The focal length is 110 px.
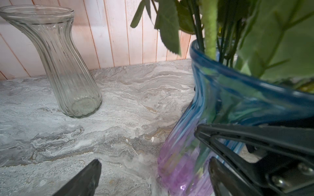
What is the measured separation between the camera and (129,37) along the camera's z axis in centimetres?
48.2

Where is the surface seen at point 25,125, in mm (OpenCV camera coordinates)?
(-314, 58, 268)

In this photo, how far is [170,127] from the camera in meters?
0.295

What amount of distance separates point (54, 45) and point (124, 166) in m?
0.249

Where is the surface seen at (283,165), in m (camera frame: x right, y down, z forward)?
(0.091, 0.042, 0.077)

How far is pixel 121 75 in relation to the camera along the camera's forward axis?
0.449 meters

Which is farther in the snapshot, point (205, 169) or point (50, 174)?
point (50, 174)

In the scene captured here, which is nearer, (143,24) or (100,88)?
(100,88)

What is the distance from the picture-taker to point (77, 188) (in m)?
0.064

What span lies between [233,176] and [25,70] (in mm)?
652

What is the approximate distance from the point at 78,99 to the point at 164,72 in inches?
13.55

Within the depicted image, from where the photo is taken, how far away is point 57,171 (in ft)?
0.685

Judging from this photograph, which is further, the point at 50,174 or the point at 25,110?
the point at 25,110

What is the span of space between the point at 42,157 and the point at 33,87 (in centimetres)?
27.3

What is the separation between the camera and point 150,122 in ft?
0.989

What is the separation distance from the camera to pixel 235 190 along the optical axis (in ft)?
0.218

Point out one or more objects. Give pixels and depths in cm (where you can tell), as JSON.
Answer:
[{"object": "table", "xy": [118, 101], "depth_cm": 34.8}, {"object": "blue-and-purple vase", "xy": [221, 105]}, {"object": "empty clear vase", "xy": [56, 59]}]

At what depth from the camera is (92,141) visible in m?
0.254
